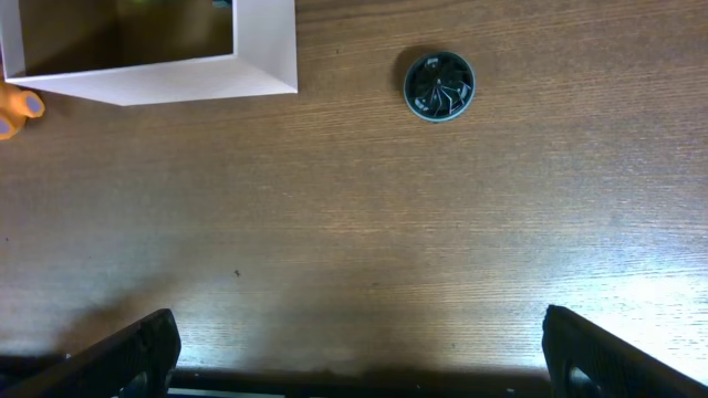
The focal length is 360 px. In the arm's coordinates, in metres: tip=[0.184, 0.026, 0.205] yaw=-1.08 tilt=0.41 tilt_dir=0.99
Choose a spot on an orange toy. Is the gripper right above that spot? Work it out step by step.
Orange toy: pixel (20, 103)
Where the gripper would land: (403, 221)
Gap right in the image ≈ -0.379 m
Gap up in the image ≈ 0.107 m
Image right, in the arm's axes = (cos(yaw), sin(yaw)) = (cos(-1.08), sin(-1.08)) = (0.471, -0.882)
Image up, in the arm's axes = (-sin(yaw), cos(yaw)) = (0.882, 0.471)
Move = gap right × image right + gap up × image up = -0.379 × (0.471, -0.882) + 0.107 × (0.882, 0.471) = (-0.084, 0.385) m
Goal = tip + move = (0.184, 0.026) + (-0.084, 0.385) = (0.100, 0.411) m
Length of the move = √((-0.084)² + 0.385²) = 0.394 m
Lined up (within 0.02 m)? 0.394 ≥ 0.02, so no
